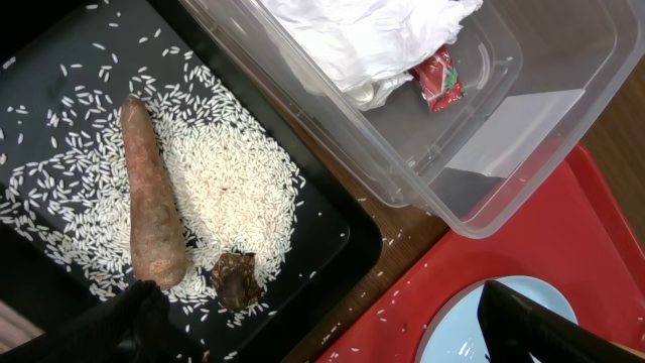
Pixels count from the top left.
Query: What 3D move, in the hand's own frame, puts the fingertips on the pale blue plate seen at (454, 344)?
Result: 12.2 cm to the right / 19.7 cm down / 13.5 cm forward
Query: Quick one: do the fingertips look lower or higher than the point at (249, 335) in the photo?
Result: Higher
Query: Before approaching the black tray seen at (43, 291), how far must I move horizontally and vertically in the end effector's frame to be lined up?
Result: 17.7 cm to the left / 8.0 cm down
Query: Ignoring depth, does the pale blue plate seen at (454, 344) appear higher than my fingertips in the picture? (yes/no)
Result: No
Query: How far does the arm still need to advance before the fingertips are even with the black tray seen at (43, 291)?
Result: Around 8.2 cm
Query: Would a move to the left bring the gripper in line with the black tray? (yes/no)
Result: Yes
